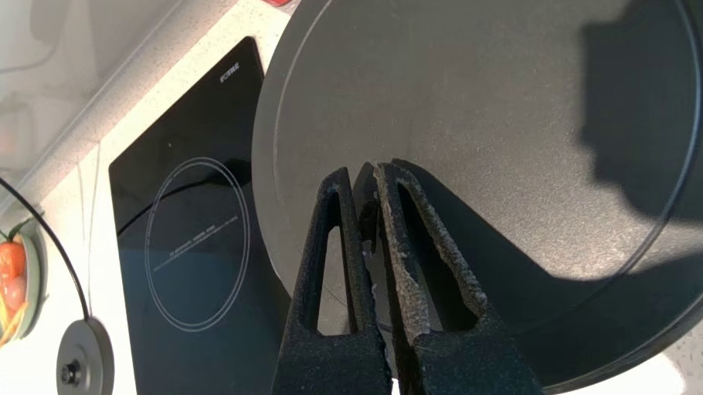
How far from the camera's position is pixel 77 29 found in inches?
20.69

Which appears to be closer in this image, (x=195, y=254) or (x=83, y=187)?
(x=195, y=254)

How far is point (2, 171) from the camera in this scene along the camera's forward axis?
0.731m

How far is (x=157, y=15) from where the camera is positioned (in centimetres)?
53.7

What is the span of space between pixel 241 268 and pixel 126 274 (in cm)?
22.3

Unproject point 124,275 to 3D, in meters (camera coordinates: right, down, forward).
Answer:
(-0.285, 0.097, 0.611)

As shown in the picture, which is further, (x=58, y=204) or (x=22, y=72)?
(x=58, y=204)

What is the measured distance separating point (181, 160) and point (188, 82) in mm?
90

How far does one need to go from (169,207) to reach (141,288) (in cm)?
10.9

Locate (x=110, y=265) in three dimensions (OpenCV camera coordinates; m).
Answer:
(-0.316, 0.088, 0.637)

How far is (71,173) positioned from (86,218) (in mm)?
88

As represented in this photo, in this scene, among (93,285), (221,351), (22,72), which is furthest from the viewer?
(93,285)

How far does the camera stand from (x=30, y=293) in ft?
2.482

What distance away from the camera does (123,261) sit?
0.617 metres

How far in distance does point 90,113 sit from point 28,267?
31.0cm

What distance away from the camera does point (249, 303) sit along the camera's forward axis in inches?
18.14

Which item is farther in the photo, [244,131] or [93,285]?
[93,285]

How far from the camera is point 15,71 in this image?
554 millimetres

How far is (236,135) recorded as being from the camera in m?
0.498

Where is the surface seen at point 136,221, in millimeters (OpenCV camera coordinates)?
(-268, 29, 608)

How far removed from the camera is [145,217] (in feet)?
1.954

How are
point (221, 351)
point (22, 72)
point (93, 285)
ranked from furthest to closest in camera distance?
point (93, 285)
point (22, 72)
point (221, 351)

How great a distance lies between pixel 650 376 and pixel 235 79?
42.9cm
